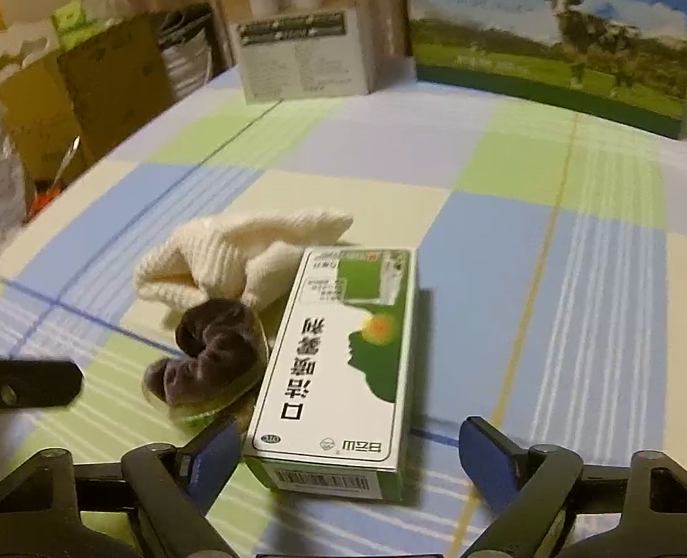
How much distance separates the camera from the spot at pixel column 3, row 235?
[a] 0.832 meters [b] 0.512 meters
[a] 0.832 meters
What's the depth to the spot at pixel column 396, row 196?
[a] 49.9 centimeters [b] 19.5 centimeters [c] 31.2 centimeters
[c] 31.2 centimeters
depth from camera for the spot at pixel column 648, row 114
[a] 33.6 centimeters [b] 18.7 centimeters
[a] 33.6 centimeters
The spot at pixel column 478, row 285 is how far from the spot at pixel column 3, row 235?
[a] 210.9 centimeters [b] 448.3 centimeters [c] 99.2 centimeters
[c] 99.2 centimeters
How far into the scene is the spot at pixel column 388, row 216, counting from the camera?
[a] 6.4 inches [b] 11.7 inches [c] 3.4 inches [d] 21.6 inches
[b] 11.7 inches
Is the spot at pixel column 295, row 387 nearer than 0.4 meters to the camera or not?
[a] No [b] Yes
[b] Yes
